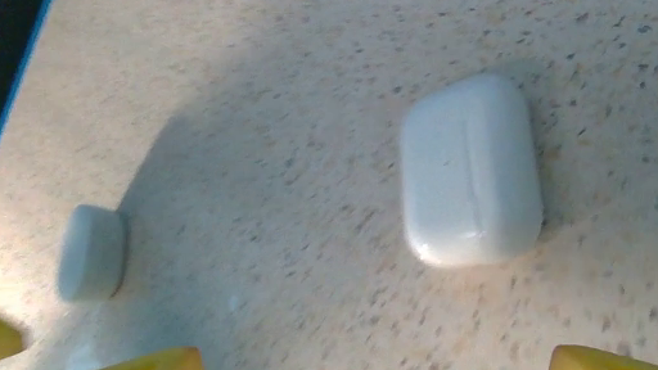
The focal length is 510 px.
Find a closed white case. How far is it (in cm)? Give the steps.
Pixel: (472, 171)
Edge pixels: (458, 83), (478, 265)
Size in the image = √((478 - 458)² + (265 - 83)²) = 183 px
True size ≈ 5.8 cm
Depth = focal length × true size / size in the image = 510 × 5.8 / 183 = 16.2 cm
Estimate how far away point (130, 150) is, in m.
0.335
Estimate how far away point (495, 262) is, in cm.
16.0
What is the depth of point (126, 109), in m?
0.352
